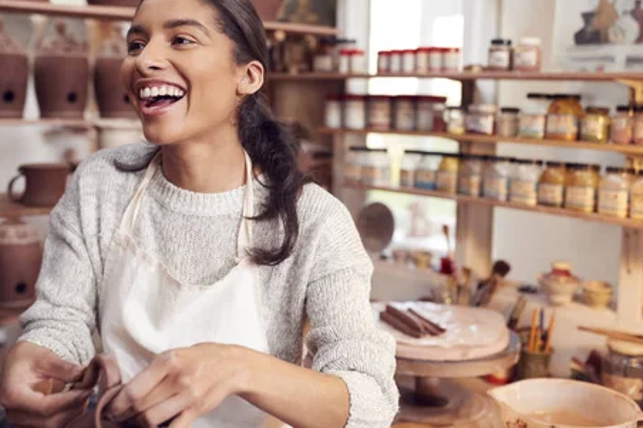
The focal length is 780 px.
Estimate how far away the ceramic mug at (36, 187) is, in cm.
256.6
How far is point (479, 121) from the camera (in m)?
2.486
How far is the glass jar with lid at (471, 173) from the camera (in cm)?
251.2
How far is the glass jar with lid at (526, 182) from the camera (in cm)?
236.5
